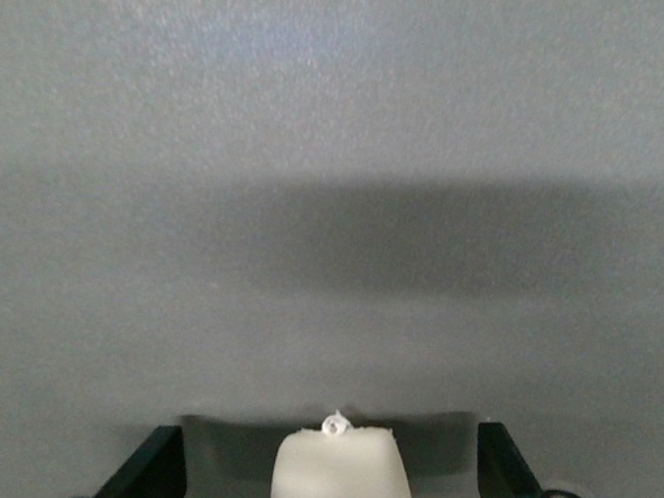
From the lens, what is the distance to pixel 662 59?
0.391 feet

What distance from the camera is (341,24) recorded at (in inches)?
4.83

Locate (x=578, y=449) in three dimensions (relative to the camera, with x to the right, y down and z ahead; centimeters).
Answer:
(7.4, 6.0, 14.4)

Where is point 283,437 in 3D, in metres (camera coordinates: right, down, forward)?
(-0.014, 0.056, 0.149)

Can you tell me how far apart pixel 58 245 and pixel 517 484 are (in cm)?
13.1

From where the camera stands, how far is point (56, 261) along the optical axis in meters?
0.14

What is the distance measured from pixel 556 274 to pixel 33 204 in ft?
0.46

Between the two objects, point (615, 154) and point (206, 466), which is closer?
point (615, 154)

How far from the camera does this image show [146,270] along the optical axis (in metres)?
0.14

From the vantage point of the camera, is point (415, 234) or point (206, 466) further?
point (206, 466)

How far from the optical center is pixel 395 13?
0.12m

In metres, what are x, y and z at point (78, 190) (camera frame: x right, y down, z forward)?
(-0.066, -0.015, 0.136)

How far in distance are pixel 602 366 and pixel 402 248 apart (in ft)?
0.22

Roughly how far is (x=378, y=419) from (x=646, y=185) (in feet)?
0.32

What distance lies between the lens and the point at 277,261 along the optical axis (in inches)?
5.40

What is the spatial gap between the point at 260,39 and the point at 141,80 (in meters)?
0.03

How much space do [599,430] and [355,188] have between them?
10.2 centimetres

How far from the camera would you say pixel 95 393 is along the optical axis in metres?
0.15

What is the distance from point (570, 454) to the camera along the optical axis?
0.475 feet

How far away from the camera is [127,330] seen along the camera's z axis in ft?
0.47
